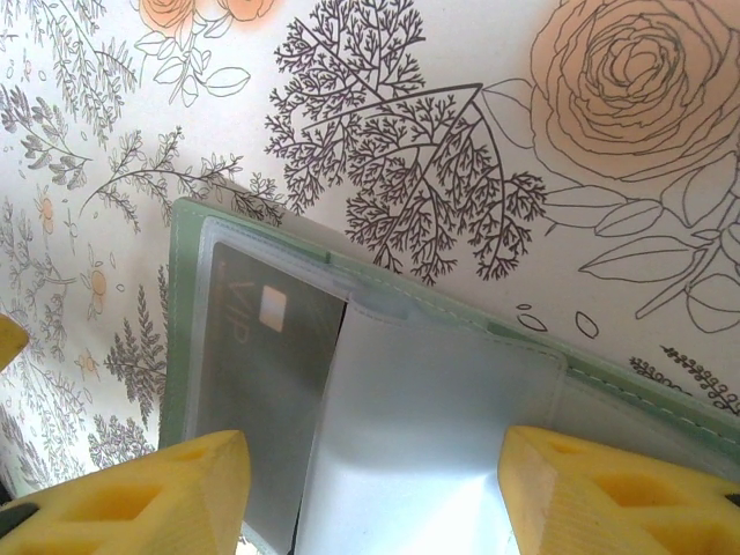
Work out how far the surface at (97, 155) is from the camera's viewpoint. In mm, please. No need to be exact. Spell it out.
one hundred eighty-six millimetres
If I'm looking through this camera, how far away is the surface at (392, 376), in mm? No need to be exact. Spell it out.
ninety-three millimetres
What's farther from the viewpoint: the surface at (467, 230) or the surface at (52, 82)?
the surface at (52, 82)
